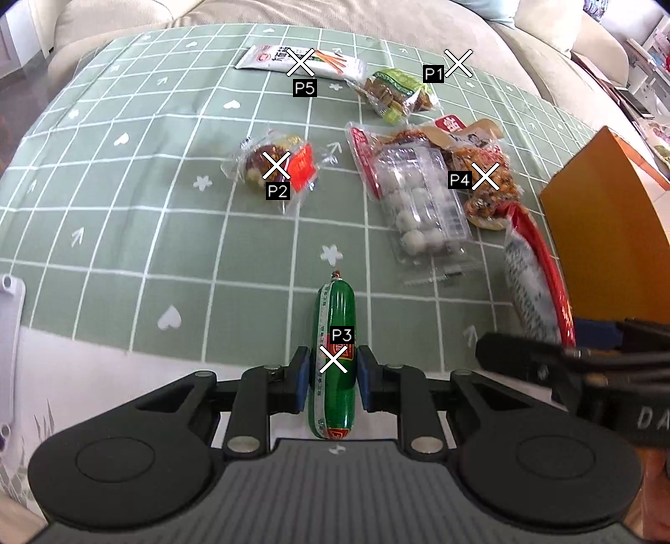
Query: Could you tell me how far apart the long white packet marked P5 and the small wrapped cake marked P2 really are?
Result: 18.0 centimeters
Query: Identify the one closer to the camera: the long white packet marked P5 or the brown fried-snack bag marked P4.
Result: the brown fried-snack bag
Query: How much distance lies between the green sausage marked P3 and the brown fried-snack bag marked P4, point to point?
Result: 18.9 centimeters
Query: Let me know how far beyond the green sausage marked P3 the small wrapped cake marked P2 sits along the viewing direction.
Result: 3.6 centimeters
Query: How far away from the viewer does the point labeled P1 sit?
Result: 36.8 centimeters
